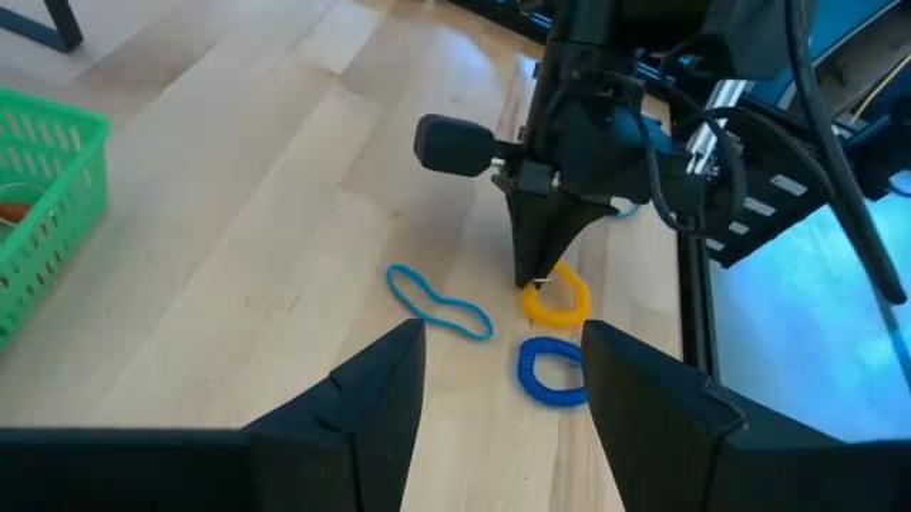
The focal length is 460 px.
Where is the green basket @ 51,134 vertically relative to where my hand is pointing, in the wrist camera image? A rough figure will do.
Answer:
up by 0.04 meters
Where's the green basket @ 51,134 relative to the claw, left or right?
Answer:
left
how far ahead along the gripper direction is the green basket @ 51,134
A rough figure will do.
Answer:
~0.15 meters
